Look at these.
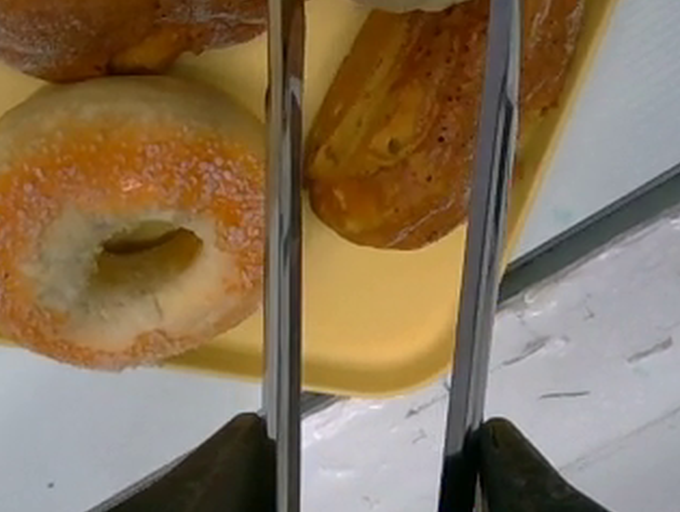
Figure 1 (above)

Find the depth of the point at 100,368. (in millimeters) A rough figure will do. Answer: Close to 256 millimetres.
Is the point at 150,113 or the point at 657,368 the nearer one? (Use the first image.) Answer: Closer: the point at 150,113
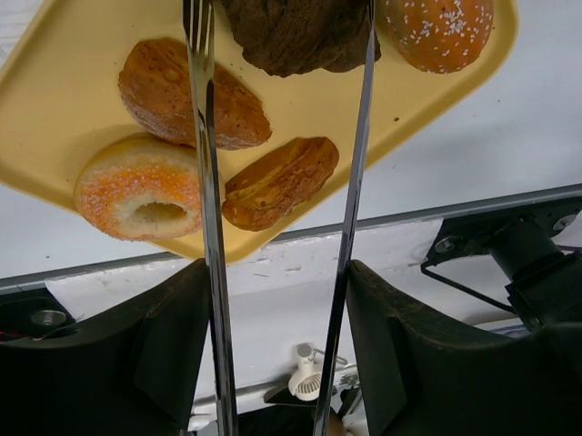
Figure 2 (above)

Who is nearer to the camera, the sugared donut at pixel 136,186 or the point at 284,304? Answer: The sugared donut at pixel 136,186 is closer.
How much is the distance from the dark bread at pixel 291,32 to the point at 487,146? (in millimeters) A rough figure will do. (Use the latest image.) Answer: About 244 millimetres apart.
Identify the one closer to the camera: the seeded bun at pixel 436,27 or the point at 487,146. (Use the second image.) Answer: I'd say the seeded bun at pixel 436,27.
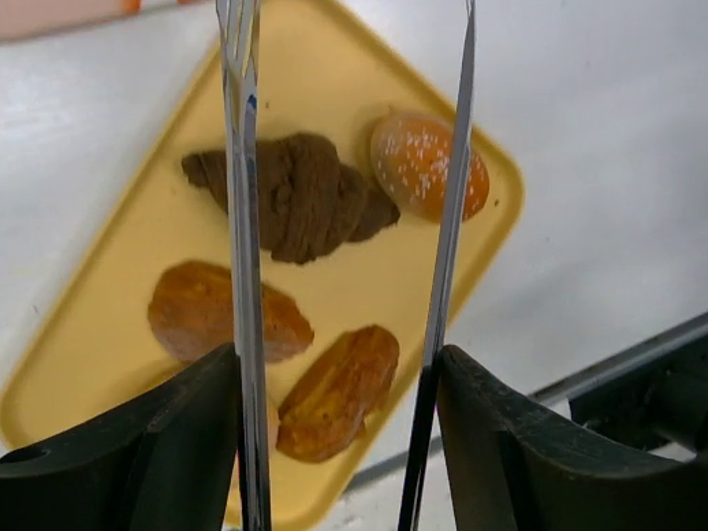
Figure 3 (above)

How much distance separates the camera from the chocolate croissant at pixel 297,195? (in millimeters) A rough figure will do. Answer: About 277 millimetres from the camera.
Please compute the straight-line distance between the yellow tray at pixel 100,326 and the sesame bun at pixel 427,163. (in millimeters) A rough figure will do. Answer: About 204 millimetres apart.
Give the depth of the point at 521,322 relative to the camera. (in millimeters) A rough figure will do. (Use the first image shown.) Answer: Roughly 296 millimetres from the viewpoint.
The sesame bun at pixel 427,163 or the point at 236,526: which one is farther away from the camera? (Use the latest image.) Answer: The point at 236,526 is further away.
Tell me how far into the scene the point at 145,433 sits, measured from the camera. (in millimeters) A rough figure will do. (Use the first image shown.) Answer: About 314 millimetres from the camera.
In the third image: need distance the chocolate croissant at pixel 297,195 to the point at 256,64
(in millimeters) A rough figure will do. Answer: ~76 millimetres
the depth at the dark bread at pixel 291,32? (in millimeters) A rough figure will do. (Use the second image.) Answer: Around 165 millimetres.
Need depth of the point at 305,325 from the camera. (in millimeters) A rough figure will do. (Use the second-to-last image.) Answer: 552 millimetres from the camera.
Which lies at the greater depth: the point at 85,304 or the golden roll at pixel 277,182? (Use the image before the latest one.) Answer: The point at 85,304, by depth.
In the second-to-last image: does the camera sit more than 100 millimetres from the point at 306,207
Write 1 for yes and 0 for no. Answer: 1
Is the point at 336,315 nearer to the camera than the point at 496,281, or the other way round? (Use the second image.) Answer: That's the point at 336,315.
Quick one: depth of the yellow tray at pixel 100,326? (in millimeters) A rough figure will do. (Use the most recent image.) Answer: Close to 299 millimetres.
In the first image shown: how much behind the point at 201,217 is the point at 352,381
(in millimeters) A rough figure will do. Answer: Depth difference is 71 millimetres.
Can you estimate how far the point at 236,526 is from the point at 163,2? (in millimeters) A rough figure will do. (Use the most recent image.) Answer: My estimate is 320 millimetres.
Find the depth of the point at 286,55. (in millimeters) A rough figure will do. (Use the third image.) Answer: Approximately 302 millimetres.
